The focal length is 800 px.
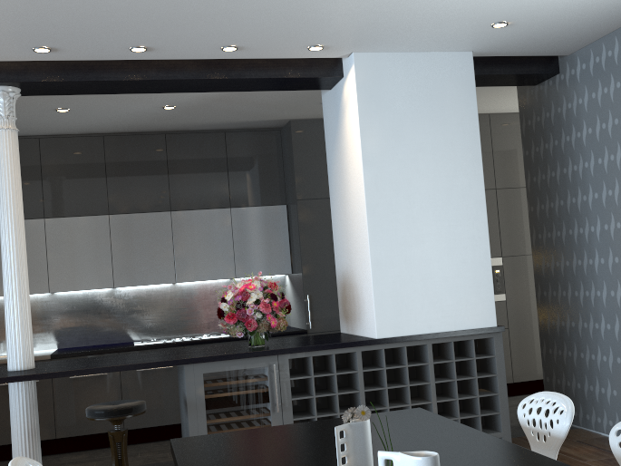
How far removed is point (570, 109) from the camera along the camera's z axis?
6.36 metres

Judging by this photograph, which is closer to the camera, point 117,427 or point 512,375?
point 117,427

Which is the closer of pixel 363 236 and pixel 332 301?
pixel 363 236

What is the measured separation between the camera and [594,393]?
6271 millimetres

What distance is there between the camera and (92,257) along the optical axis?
788 centimetres

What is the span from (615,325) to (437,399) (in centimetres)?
145

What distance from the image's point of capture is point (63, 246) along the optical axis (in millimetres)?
7833

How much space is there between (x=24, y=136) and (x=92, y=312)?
185cm

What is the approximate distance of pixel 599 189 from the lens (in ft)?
19.8

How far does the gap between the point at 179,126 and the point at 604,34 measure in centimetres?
406

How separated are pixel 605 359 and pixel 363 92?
275cm

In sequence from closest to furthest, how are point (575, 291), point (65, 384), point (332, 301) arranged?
point (575, 291)
point (65, 384)
point (332, 301)

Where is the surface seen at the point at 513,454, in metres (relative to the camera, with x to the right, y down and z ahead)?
(0.71, 0.77, 2.77)

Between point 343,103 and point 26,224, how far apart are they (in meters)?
3.51

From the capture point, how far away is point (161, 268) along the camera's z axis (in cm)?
802

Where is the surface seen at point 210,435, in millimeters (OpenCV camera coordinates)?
(-448, 911, 3616)

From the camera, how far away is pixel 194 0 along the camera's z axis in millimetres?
4520

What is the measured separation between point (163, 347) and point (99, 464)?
1.25m

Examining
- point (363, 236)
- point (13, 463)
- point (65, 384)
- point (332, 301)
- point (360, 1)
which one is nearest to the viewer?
point (13, 463)

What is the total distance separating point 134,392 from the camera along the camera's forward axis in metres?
7.47

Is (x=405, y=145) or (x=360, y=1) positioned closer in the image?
(x=360, y=1)

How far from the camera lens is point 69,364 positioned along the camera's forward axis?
5644mm

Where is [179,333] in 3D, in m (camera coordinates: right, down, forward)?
(-1.35, 1.04, 8.37)
